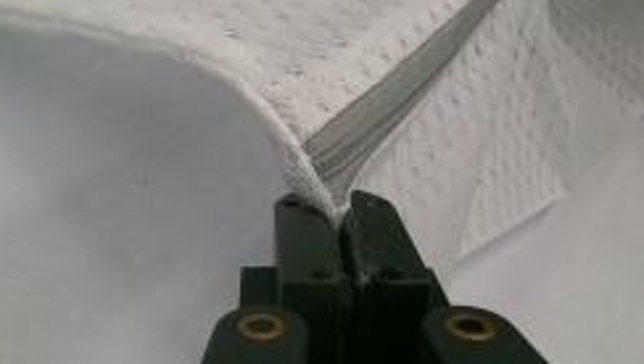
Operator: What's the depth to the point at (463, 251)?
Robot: Roughly 183 millimeters
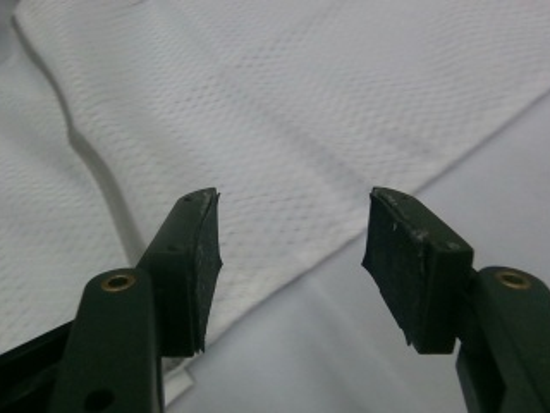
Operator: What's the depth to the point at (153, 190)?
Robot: Roughly 196 millimeters
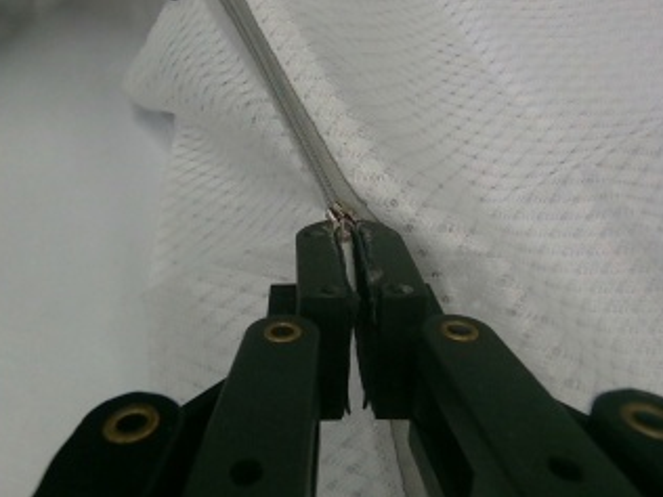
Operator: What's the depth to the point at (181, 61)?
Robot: Roughly 184 millimeters
